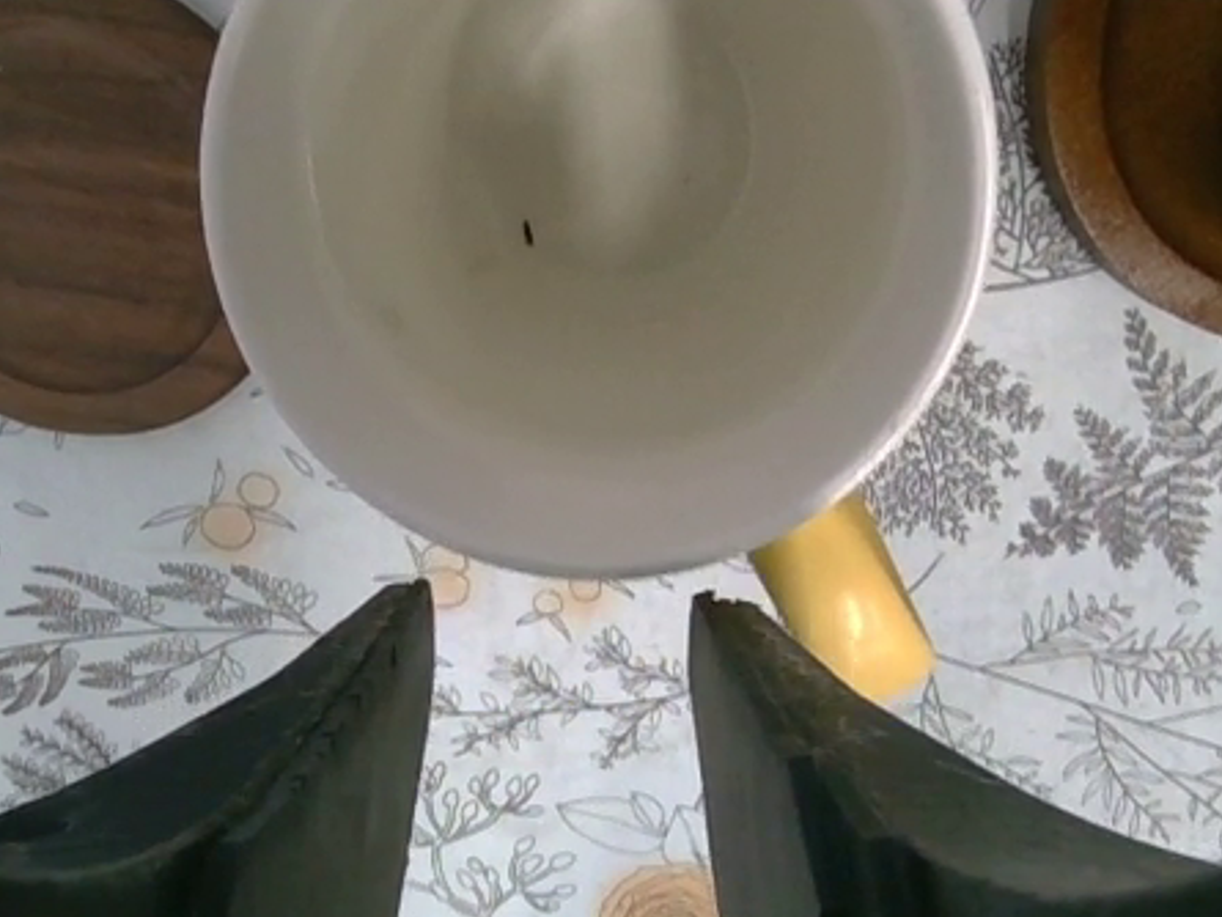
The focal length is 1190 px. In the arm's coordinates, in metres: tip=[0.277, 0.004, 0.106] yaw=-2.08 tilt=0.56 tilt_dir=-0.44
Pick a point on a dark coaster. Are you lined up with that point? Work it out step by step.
Dark coaster: pixel (23, 113)
Going straight down, the gripper lands at: (584, 423)
Offset right in the picture: about -0.105 m
Offset up in the picture: about 0.061 m
Picture right, in the arm's axes = (cos(yaw), sin(yaw)) = (cos(-2.08), sin(-2.08)) = (-0.487, -0.873)
Picture up, in the arm's axes = (-sin(yaw), cos(yaw)) = (0.873, -0.487)
Move = offset right * picture right + offset up * picture up = -0.105 * (-0.487, -0.873) + 0.061 * (0.873, -0.487) = (0.104, 0.062) m
New position = tip + move = (0.277, 0.004) + (0.104, 0.062) = (0.381, 0.066) m
Distance to move = sqrt(0.104^2 + 0.062^2) = 0.121 m
Lined up (within 0.02 m)? 0.121 >= 0.02, so no
